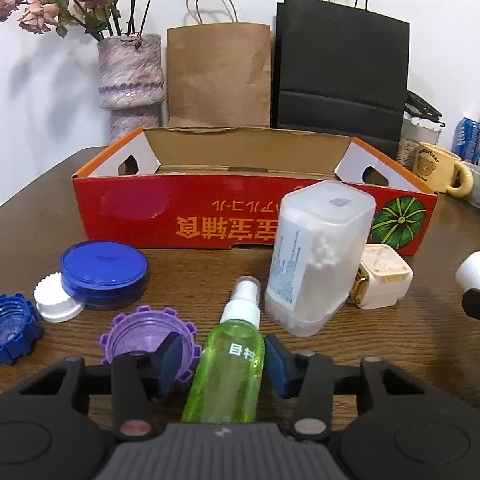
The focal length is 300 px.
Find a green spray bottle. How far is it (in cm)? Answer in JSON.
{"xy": [228, 374], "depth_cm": 12.0}
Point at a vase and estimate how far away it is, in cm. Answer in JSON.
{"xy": [130, 80], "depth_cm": 43.8}
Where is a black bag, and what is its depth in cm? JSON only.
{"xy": [342, 71], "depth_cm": 42.4}
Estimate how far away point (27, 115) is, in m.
0.574
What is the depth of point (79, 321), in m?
0.186
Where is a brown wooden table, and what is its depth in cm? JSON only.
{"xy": [400, 340], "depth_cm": 17.7}
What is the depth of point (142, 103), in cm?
47.5
